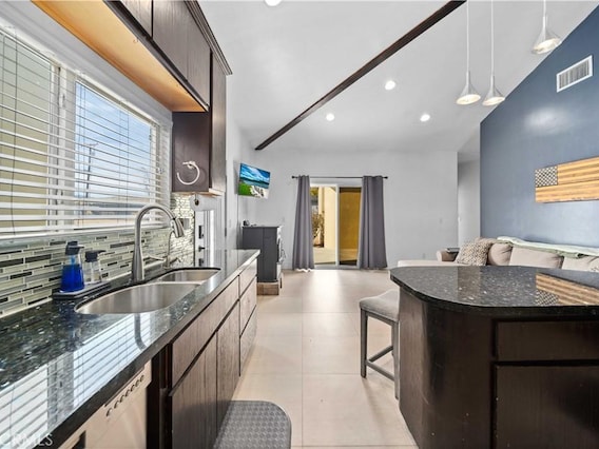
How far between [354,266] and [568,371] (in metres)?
5.71

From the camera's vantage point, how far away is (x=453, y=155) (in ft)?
22.4

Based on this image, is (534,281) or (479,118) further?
(479,118)

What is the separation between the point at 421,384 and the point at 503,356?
40cm

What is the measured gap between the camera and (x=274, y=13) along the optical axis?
9.36 ft

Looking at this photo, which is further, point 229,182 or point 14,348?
point 229,182

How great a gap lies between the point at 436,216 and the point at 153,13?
6.73 metres

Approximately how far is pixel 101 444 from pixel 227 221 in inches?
155

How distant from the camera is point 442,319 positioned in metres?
1.25

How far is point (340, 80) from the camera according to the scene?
427cm

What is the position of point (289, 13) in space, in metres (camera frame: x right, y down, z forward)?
(-0.10, -2.07, 2.90)

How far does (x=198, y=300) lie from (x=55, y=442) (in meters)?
0.69

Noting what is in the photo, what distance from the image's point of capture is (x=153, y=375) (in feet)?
2.88

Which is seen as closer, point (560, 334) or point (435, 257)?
point (560, 334)

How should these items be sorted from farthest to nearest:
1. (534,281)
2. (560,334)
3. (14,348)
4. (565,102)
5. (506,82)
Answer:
(506,82), (565,102), (534,281), (560,334), (14,348)

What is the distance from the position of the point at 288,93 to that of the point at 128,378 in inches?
173

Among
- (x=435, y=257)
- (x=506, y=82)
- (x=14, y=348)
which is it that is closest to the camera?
(x=14, y=348)

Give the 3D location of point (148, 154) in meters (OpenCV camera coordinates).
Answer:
(-1.05, -0.49, 2.06)

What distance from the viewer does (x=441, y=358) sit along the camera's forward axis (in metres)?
1.25

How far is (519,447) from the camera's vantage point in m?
1.18

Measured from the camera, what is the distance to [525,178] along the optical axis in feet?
14.8

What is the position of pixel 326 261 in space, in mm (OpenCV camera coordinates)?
(647, 897, 7081)

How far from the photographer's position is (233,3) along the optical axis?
8.62ft
